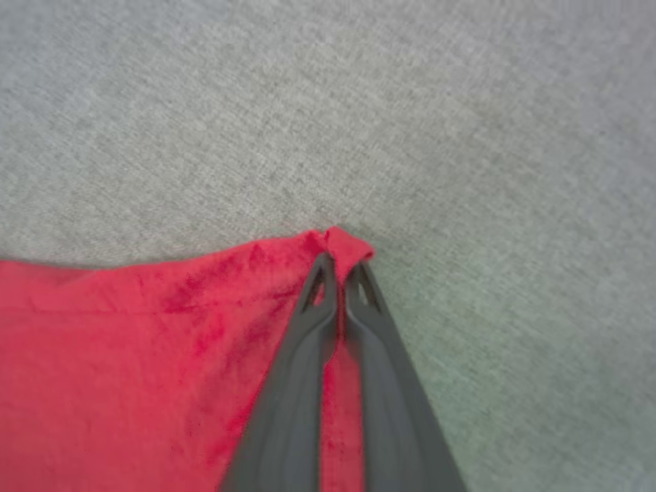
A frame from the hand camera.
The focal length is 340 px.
Q1. Any garment in view? Reply YES or NO.
A1. YES

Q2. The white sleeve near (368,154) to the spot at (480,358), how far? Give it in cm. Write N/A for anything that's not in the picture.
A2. N/A

Q3. What depth does the camera see the spot at (113,269) at? Give it in cm.
A3. ~10.3 centimetres

